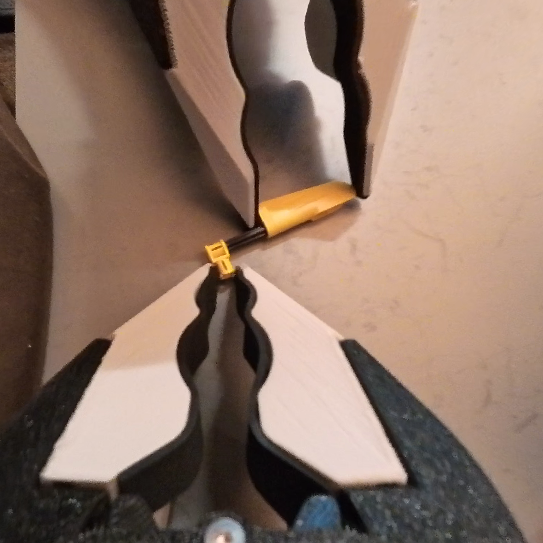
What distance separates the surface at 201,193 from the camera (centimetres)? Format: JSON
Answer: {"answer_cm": 16.6}
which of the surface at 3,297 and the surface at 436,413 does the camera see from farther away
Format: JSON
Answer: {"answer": "surface at 436,413"}
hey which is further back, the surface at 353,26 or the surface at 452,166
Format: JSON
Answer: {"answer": "surface at 452,166"}
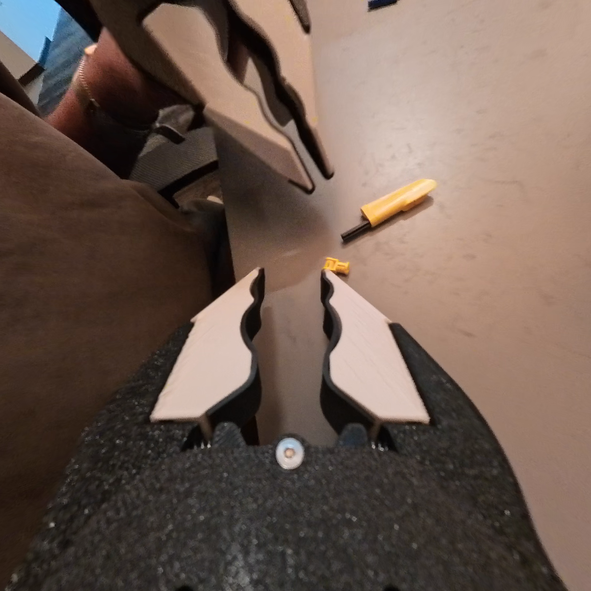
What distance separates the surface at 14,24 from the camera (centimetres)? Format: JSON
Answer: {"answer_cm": 246.4}
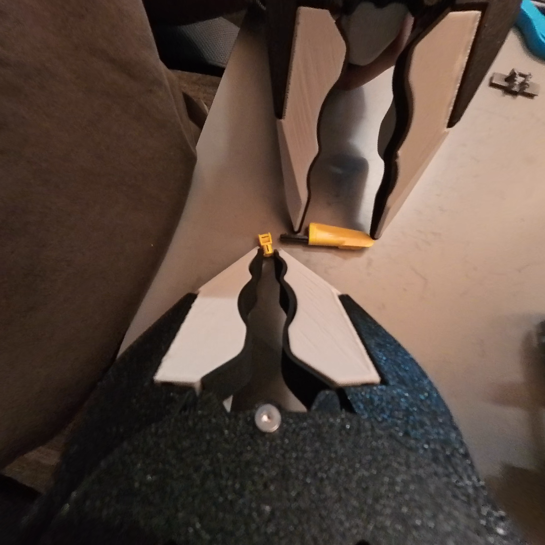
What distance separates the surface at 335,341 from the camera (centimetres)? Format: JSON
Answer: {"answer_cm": 7.5}
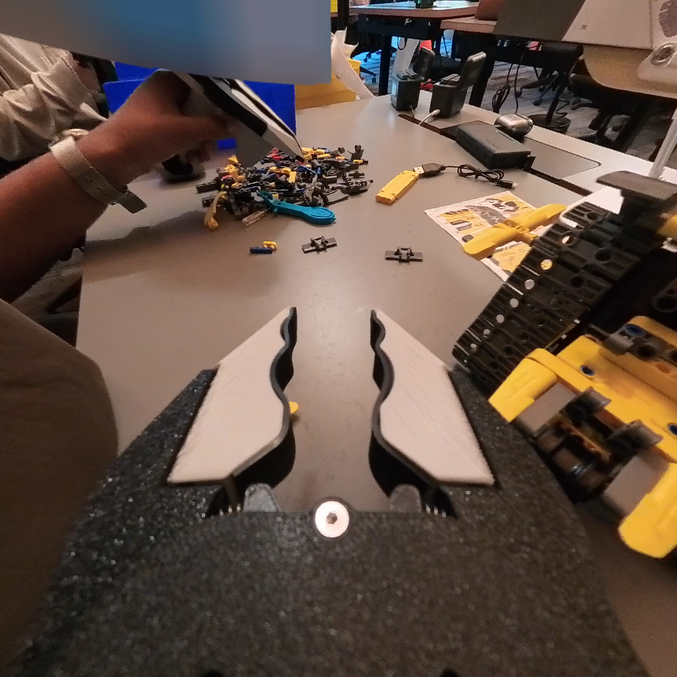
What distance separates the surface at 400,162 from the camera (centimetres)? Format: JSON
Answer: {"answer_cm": 45.0}
